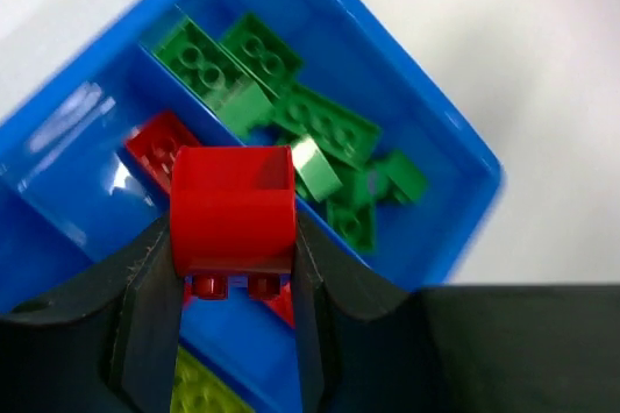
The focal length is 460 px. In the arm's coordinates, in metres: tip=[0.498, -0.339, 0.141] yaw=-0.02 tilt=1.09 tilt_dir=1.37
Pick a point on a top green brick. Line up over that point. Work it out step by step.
Top green brick: at (190, 51)
Where the gripper would land: (237, 219)
Offset right in the image: about -0.001 m
Offset up in the image: about 0.096 m
Image right, in the arm's axes = (cos(yaw), sin(yaw)) = (cos(-0.02), sin(-0.02)) = (1.000, -0.020)
Image up, in the arm's axes = (-sin(yaw), cos(yaw)) = (0.020, 1.000)
Move = offset right * image right + offset up * image up = -0.001 * (1.000, -0.020) + 0.096 * (0.020, 1.000) = (0.001, 0.096) m
Target = tip + move = (0.498, -0.339) + (0.001, 0.096) = (0.499, -0.243) m
Length of the move = sqrt(0.001^2 + 0.096^2) = 0.096 m
Lined up before the move (within 0.02 m)? 0.096 >= 0.02, so no
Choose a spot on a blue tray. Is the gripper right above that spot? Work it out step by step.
Blue tray: at (48, 197)
Where the gripper would land: (237, 219)
Offset right in the image: about -0.069 m
Offset up in the image: about 0.018 m
Image right, in the arm's axes = (cos(yaw), sin(yaw)) = (cos(-0.02), sin(-0.02)) = (1.000, -0.020)
Image up, in the arm's axes = (-sin(yaw), cos(yaw)) = (0.020, 1.000)
Move = offset right * image right + offset up * image up = -0.069 * (1.000, -0.020) + 0.018 * (0.020, 1.000) = (-0.069, 0.019) m
Target = tip + move = (0.498, -0.339) + (-0.069, 0.019) = (0.429, -0.320) m
Length of the move = sqrt((-0.069)^2 + 0.019^2) = 0.072 m
Lined up (within 0.02 m)? 0.072 >= 0.02, so no
